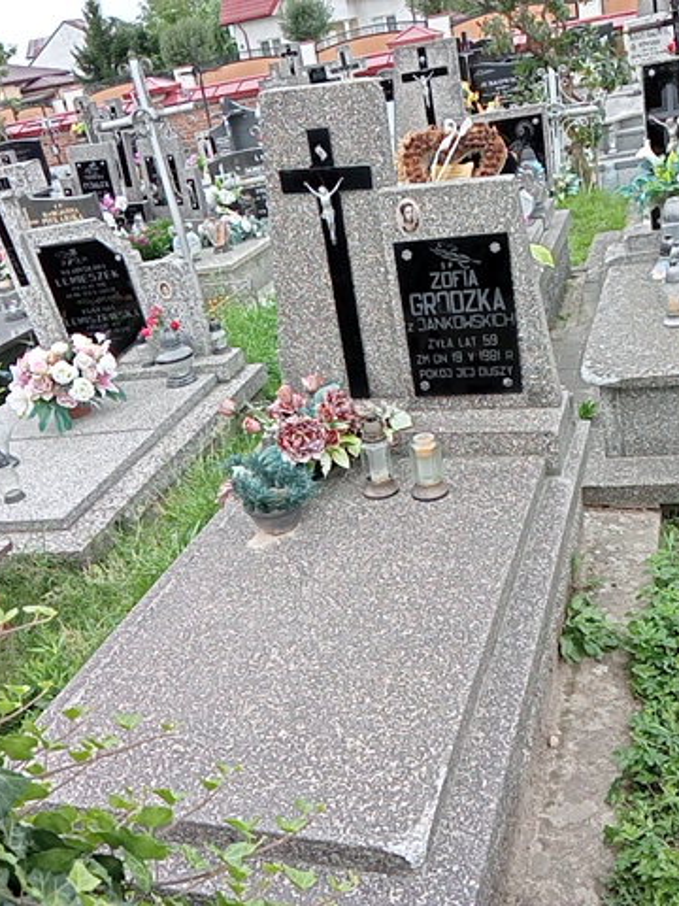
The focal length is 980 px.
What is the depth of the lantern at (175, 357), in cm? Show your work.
Edges: (169, 326), (175, 388)
Physical span ~ 26.8 cm
Span in the image = sqrt((175 - 169)**2 + (388 - 326)**2) = 62 px
Depth = focal length * physical span / span in the image = 980 * 26.8 / 62 = 423.6 cm
